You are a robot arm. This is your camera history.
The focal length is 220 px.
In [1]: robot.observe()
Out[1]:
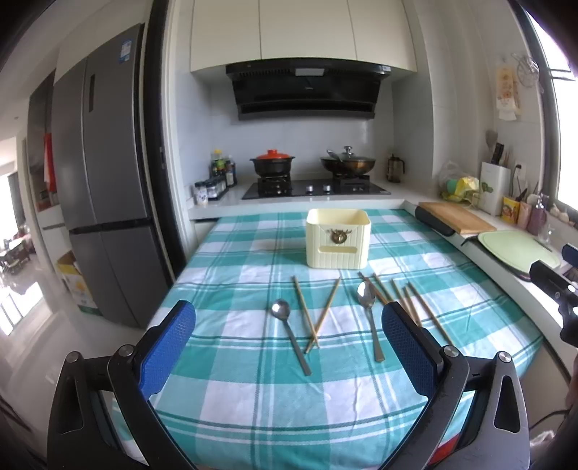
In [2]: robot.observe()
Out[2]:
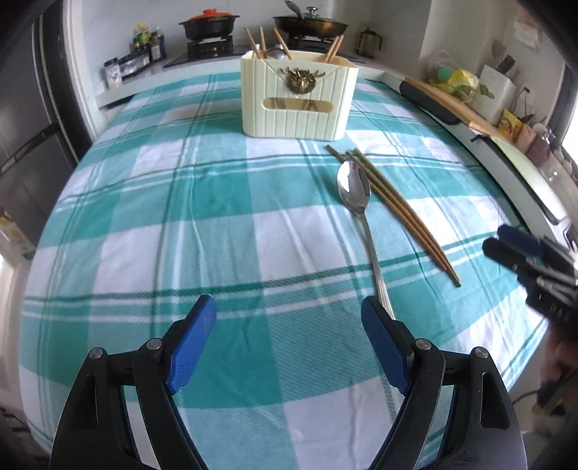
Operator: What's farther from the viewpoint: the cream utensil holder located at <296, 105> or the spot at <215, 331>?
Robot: The cream utensil holder located at <296, 105> is more distant.
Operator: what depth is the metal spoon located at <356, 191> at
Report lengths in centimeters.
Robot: 23.7 cm, roughly.
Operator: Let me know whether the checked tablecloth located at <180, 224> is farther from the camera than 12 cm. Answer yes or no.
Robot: yes
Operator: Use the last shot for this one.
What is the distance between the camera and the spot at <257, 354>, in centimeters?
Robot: Maybe 14.8 cm.
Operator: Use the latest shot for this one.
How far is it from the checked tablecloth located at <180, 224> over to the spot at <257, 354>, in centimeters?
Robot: My estimate is 14.7 cm.
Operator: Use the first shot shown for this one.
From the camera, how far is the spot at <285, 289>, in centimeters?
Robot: The spot at <285, 289> sits about 50.8 cm away.
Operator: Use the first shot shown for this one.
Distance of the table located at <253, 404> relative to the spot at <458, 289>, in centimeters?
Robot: Estimated: 52.1 cm.
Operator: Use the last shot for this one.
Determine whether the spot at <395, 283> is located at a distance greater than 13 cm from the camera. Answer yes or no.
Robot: yes
